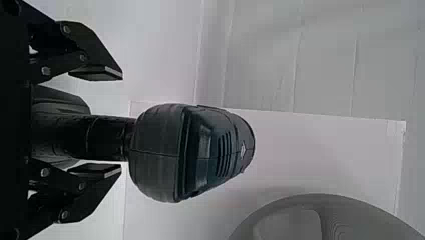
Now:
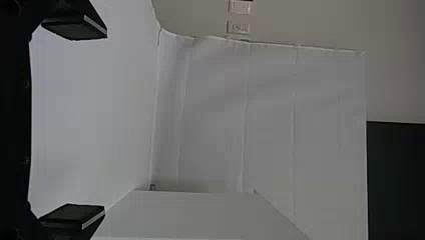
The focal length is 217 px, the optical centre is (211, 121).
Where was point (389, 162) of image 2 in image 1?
out of view
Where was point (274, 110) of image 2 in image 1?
[332, 42]
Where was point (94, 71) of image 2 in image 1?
out of view
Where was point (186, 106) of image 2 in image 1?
[233, 38]
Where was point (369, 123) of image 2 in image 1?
out of view
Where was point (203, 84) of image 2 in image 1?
[252, 13]
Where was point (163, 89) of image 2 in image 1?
[209, 20]
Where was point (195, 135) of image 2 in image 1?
[242, 69]
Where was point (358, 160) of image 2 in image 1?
out of view
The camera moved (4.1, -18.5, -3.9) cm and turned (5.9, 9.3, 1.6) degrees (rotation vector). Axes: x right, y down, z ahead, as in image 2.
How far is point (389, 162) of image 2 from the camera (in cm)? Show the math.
Match in image 1: out of view, so can't triangulate
Estimated depth ≈ 107.1 cm
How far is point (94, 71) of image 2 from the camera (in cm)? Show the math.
Match in image 1: out of view, so can't triangulate
Estimated depth ≈ 39.2 cm
